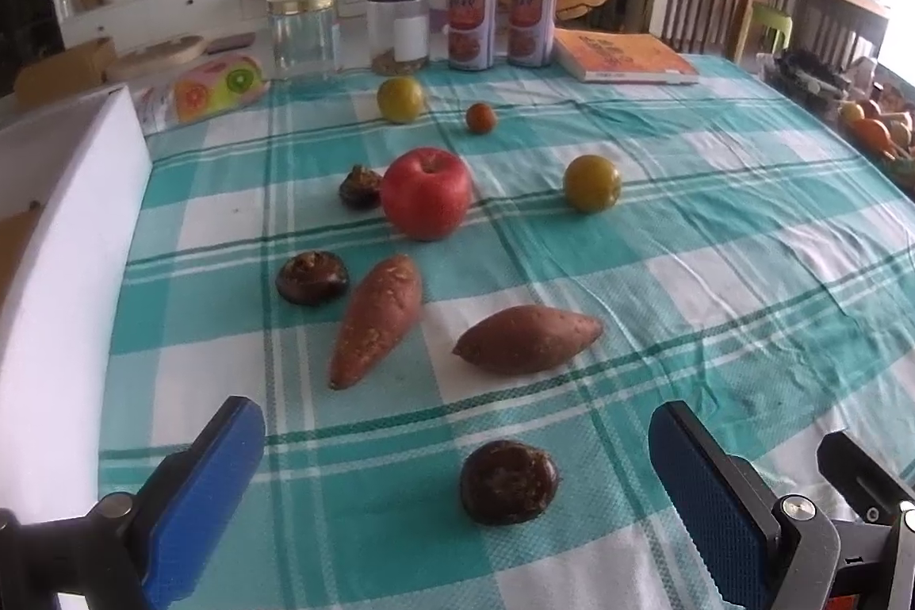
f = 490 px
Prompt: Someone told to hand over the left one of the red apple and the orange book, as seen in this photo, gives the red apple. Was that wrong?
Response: No.

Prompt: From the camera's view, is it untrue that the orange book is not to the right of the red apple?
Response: Yes.

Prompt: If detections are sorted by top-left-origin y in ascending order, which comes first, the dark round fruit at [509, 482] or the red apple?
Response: The red apple.

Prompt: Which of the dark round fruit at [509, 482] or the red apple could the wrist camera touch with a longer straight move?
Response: The red apple.

